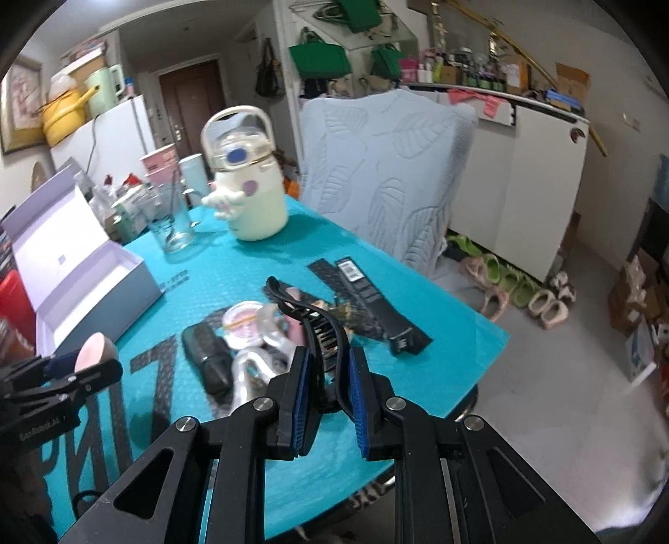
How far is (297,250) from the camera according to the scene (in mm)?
341

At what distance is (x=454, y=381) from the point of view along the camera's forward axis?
0.176 metres

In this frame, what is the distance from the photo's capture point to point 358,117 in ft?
1.466

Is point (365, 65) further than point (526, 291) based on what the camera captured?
Yes

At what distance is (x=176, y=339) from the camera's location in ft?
0.802

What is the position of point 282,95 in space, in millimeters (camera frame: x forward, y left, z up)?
(1784, 412, 1675)

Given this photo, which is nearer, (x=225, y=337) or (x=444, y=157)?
(x=225, y=337)

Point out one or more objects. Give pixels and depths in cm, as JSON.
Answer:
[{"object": "black comb", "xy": [312, 318], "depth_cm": 14.4}]

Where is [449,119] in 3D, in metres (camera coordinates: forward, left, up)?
(0.260, -0.158, 0.220)

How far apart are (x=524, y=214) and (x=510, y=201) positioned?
10.6cm

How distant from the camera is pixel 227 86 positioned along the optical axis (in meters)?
2.711

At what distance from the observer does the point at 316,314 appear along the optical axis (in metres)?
0.144

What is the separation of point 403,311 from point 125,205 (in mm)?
615

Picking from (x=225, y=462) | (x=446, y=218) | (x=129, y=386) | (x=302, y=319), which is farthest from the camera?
(x=446, y=218)

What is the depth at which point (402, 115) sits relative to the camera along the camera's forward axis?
365 millimetres

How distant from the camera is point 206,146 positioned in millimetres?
286

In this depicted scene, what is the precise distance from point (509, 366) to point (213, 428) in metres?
1.228

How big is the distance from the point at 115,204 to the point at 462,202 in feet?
5.467
